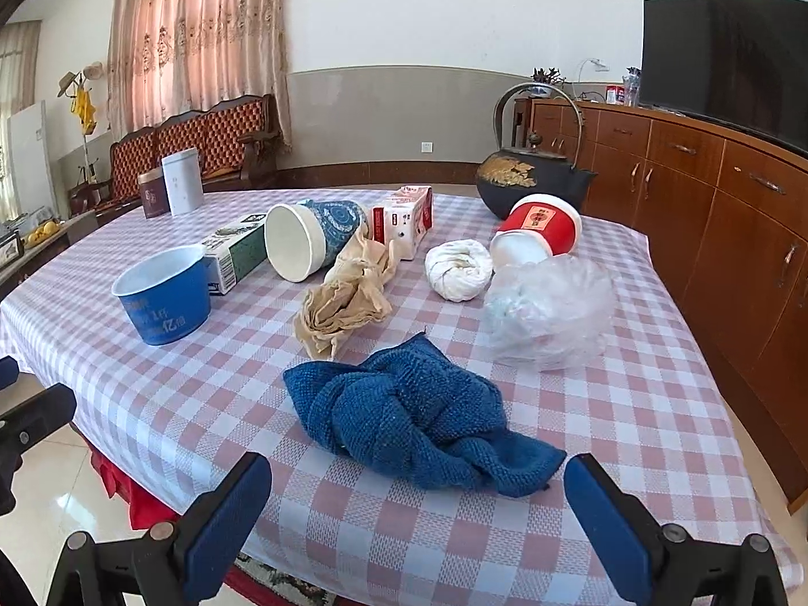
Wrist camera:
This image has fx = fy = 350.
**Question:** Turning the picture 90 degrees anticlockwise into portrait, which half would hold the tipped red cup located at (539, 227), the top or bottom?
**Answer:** top

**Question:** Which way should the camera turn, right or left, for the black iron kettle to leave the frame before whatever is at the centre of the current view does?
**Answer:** left

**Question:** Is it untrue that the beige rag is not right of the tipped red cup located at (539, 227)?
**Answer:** no

